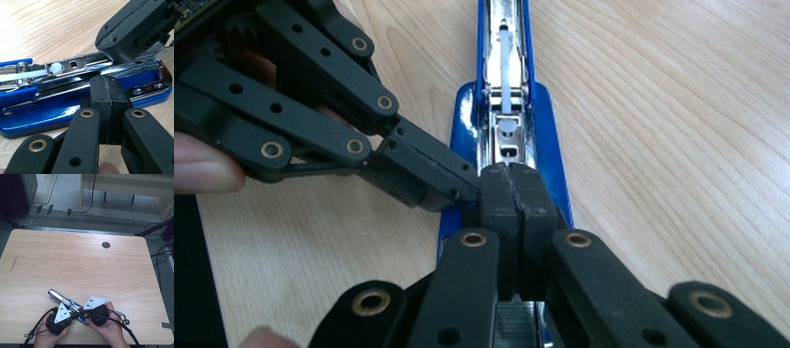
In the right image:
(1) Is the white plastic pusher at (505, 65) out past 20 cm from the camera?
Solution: no
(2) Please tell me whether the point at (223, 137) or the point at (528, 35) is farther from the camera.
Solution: the point at (528, 35)
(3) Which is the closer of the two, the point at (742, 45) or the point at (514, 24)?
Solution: the point at (514, 24)
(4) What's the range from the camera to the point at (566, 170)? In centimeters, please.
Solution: 15.4 cm
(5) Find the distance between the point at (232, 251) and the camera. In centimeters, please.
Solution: 13.9 cm
